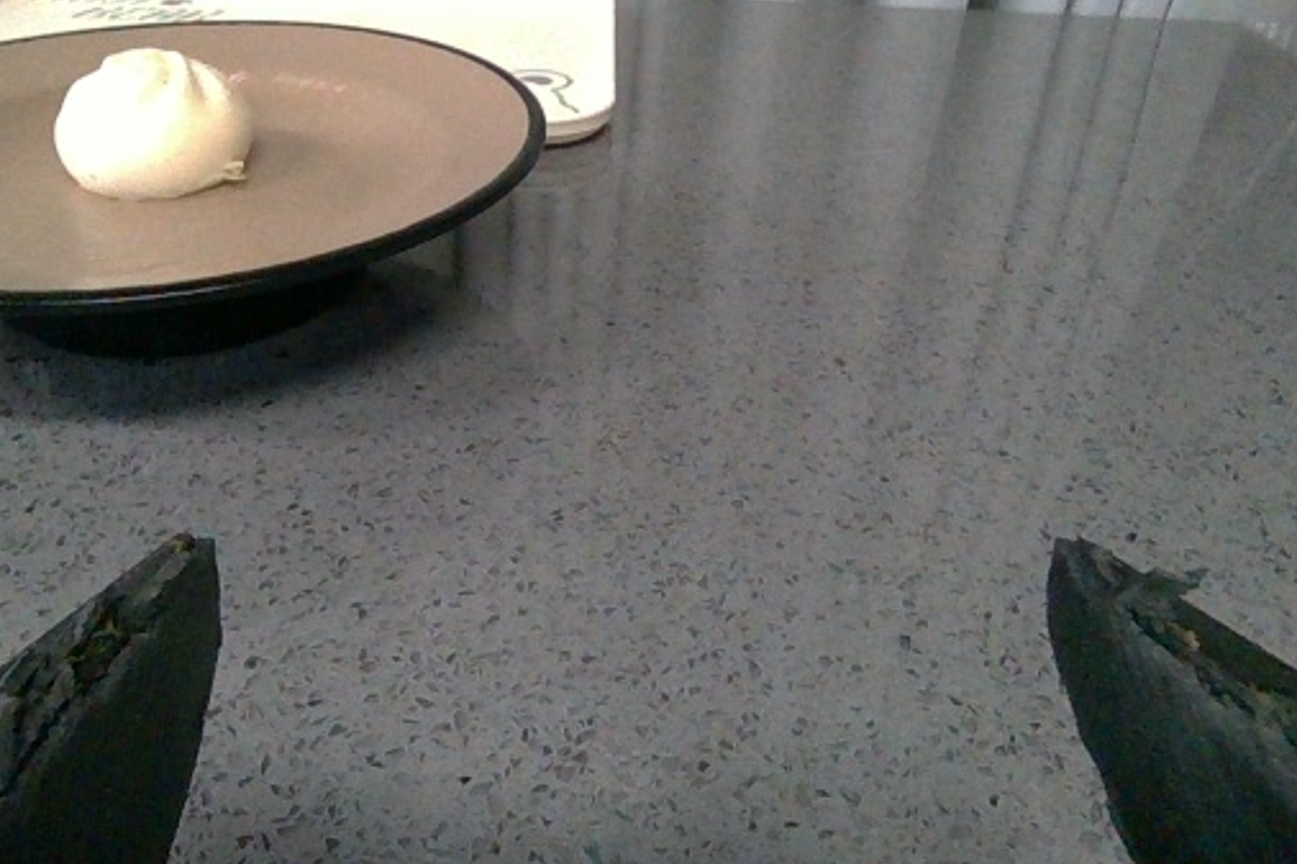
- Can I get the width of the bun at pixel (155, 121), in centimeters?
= 6
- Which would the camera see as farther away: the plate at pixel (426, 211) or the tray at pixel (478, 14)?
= tray
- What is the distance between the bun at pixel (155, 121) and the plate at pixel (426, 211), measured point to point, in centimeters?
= 10
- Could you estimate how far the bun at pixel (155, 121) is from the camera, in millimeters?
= 289
